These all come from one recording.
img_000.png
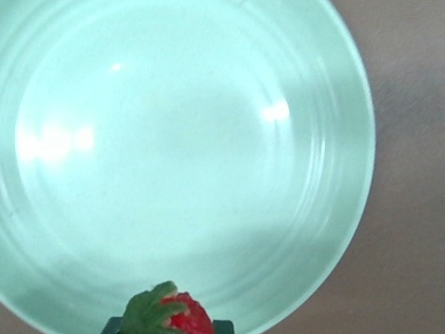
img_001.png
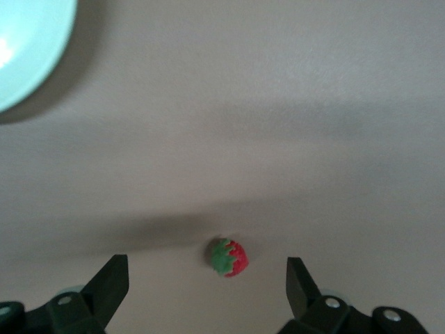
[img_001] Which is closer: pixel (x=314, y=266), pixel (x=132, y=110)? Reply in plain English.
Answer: pixel (x=132, y=110)
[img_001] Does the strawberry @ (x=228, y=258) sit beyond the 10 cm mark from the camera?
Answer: yes
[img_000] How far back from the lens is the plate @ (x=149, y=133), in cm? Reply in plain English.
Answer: Approximately 21.6 cm.
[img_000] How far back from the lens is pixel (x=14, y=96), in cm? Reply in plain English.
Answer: Roughly 20.5 cm from the viewpoint.
